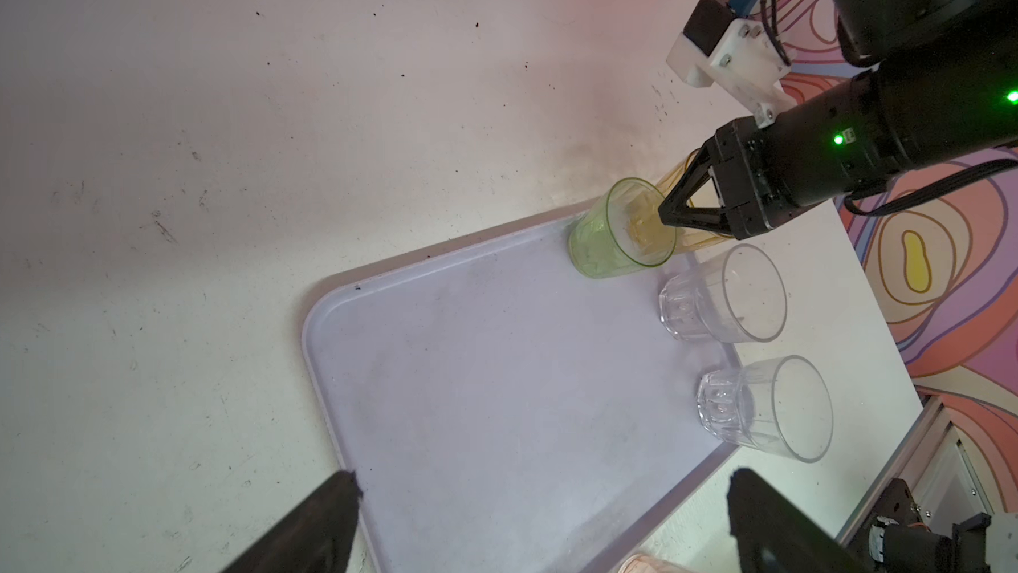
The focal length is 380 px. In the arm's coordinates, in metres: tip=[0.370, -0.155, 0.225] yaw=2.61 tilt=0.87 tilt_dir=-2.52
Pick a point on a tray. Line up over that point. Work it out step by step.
Tray: at (503, 376)
Spot straight below the gripper: (412, 440)
Error right in the picture ≈ 0.067 m
Error up in the picture ≈ 0.043 m
Picture right, in the arm's axes = (cos(yaw), sin(yaw)) = (cos(2.61), sin(2.61)) = (-0.862, 0.507)
Picture up, in the arm's axes = (-sin(yaw), cos(yaw)) = (-0.507, -0.862)
Move = error right × picture right + error up × picture up = 0.067 × (-0.862, 0.507) + 0.043 × (-0.507, -0.862) = (-0.080, -0.003) m
Target = tip + move = (0.370, -0.155) + (-0.080, -0.003) = (0.290, -0.158) m
Length of the move = √((-0.080)² + (-0.003)²) = 0.080 m
Lined up to begin with (within 0.02 m)? 0.080 ≥ 0.02, so no
